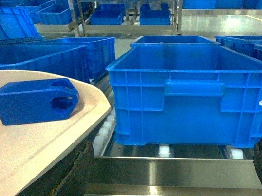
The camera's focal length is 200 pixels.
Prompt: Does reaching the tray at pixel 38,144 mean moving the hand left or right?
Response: left

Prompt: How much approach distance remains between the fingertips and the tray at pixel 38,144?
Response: 88 mm

